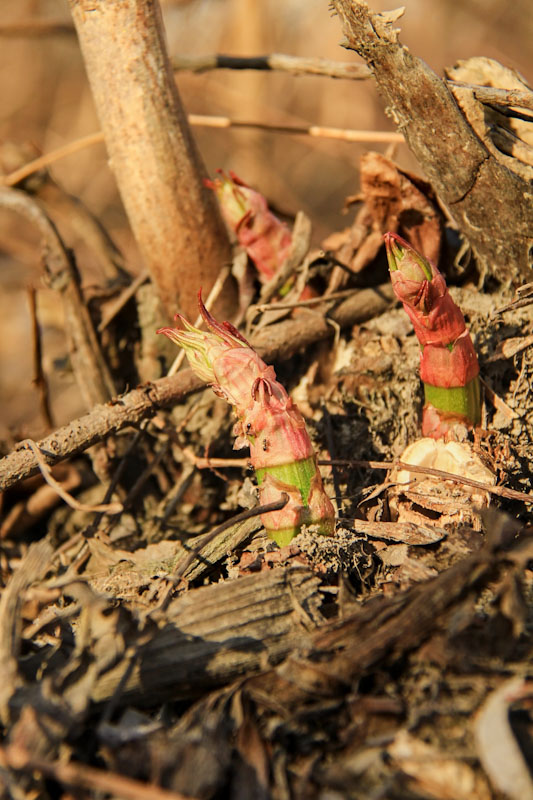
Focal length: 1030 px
From the thin twig at 297,130 to the curled dry leaf at 389,214 it is 2.7 inches.
The distance separating the young plant sprout at 260,425 and the splintered wood piece at 219,637 is roughly 2.1 inches.
The thin twig at 297,130 sits deeper in the scene than the young plant sprout at 260,425, by 4.5 inches.
Measured in 3D, the distance from the spot at pixel 363,398 to the spot at pixel 453,496 is 2.1 inches.
